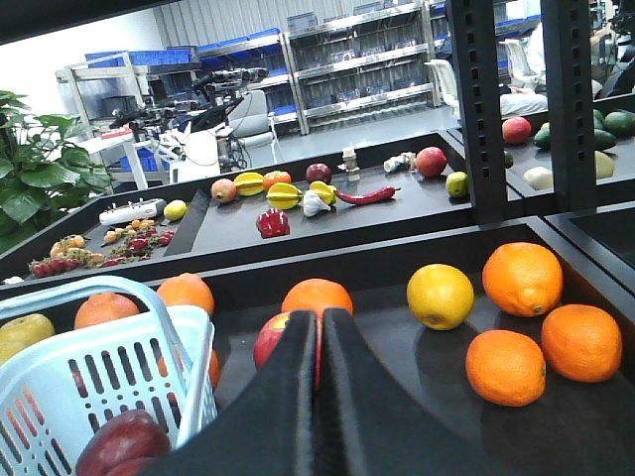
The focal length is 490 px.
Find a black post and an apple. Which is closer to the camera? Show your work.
Black post: at (470, 17), depth ≈ 69.0 cm
Apple: at (431, 161), depth ≈ 127.1 cm
Comparison: 69.0 < 127.1
Closer: black post
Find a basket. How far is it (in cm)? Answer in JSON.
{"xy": [75, 379], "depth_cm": 50.3}
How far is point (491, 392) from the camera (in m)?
0.469
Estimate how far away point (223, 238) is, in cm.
119.9
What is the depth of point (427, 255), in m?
0.770
